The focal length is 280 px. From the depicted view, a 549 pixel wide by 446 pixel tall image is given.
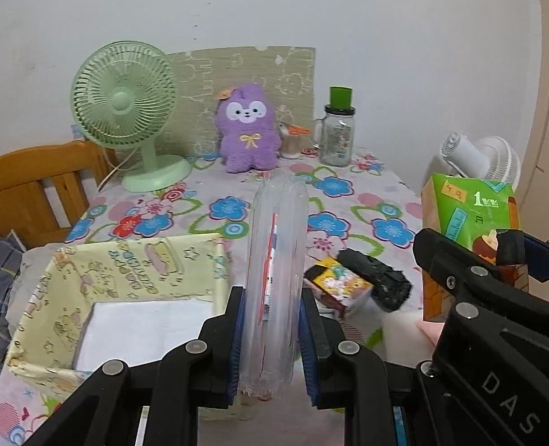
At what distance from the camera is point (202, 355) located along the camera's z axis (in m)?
0.073

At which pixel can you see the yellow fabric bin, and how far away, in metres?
(43, 314), 0.185 metres

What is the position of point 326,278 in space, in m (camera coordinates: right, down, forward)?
(0.062, 0.066, 0.319)

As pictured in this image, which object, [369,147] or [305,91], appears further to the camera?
[369,147]

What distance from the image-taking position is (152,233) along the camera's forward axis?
16.80 inches

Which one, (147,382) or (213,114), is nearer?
(147,382)

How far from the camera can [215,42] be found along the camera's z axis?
1.831 ft

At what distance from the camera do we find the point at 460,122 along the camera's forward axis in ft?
2.521

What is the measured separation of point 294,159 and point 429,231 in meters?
0.584

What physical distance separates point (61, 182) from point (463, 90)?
133.2cm

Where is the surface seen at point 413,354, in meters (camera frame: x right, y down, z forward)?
(0.141, 0.132, 0.228)

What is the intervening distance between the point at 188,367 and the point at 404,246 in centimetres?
39.8

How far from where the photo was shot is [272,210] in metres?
0.127

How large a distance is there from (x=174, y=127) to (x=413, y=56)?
0.718 metres

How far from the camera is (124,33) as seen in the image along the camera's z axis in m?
0.488

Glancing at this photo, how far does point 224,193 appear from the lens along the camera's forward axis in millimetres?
535

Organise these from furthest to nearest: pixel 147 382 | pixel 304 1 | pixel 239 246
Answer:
pixel 304 1
pixel 239 246
pixel 147 382

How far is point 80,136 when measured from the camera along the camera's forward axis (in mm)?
599
